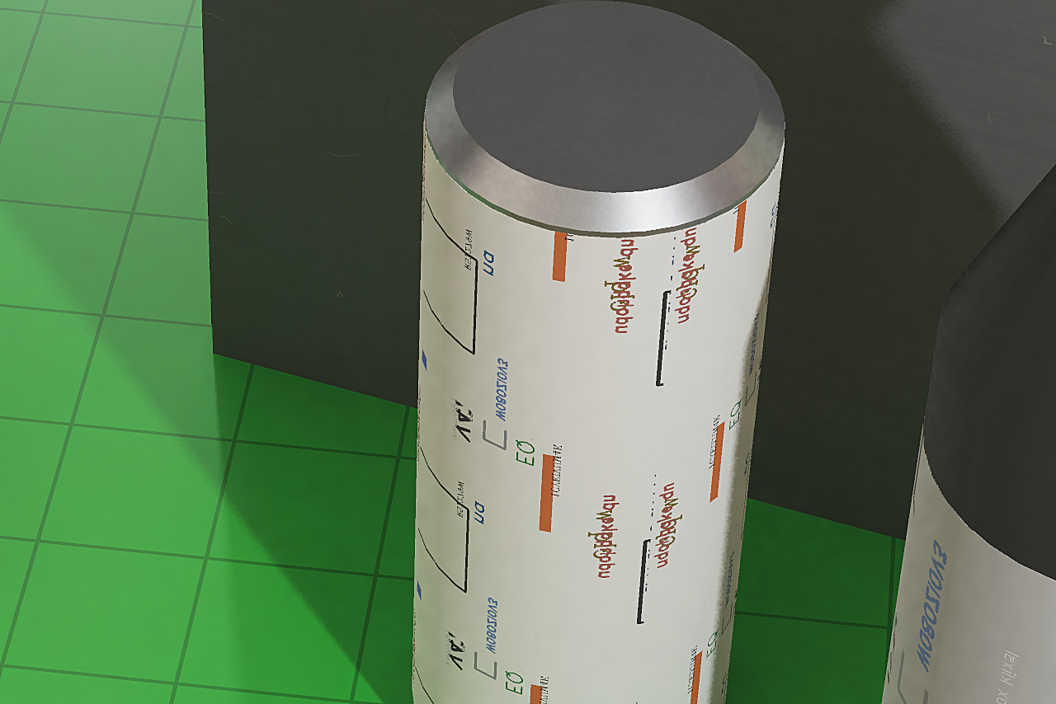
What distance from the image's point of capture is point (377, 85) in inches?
25.10

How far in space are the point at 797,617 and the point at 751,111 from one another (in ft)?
0.453

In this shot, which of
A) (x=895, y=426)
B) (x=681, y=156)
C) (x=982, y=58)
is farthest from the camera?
(x=895, y=426)

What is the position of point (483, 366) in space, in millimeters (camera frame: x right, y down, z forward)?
(-7, 2, 550)

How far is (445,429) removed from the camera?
56.7 centimetres

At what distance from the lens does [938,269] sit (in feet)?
2.039

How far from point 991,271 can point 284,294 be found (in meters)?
0.207

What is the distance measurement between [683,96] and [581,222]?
0.030 metres

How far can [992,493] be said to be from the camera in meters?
0.502

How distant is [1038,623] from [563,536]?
0.284 feet

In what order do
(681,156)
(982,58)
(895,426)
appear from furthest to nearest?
(895,426) > (982,58) > (681,156)

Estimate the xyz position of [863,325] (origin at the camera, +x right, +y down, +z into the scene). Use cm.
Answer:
(5.8, -0.5, 63.5)

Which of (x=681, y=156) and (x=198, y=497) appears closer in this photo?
(x=681, y=156)

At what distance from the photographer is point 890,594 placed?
0.655 m

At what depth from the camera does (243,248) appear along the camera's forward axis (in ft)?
2.212

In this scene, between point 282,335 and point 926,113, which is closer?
point 926,113

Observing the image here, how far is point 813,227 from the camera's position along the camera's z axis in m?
0.625

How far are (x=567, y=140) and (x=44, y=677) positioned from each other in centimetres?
15.9

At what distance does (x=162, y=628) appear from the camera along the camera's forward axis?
64.2 cm

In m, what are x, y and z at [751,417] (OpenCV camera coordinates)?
(0.035, 0.010, 0.573)

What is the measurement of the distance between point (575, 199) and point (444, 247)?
0.028m

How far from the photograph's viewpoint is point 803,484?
66.4cm
